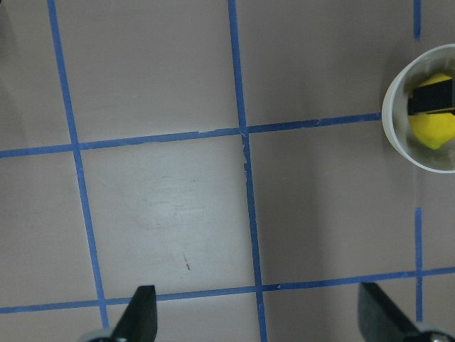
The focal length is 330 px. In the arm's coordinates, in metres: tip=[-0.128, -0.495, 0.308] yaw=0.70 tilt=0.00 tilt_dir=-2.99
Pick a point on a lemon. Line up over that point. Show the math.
Lemon: pixel (434, 130)
Spot straight below the gripper: (240, 188)
Offset right in the picture ≈ 0.246 m
Offset up in the picture ≈ 0.076 m
Picture right, in the arm's axes = (cos(yaw), sin(yaw)) = (cos(0.70), sin(0.70)) = (0.765, 0.644)
Picture up, in the arm's axes = (-sin(yaw), cos(yaw)) = (-0.644, 0.765)
Move = offset right × picture right + offset up × picture up = 0.246 × (0.765, 0.644) + 0.076 × (-0.644, 0.765) = (0.139, 0.217) m
New position = tip + move = (-0.128, -0.495) + (0.139, 0.217) = (0.011, -0.278) m
Length of the move = √(0.139² + 0.217²) = 0.258 m
Lined up to begin with (within 0.02 m)? 0.258 ≥ 0.02, so no
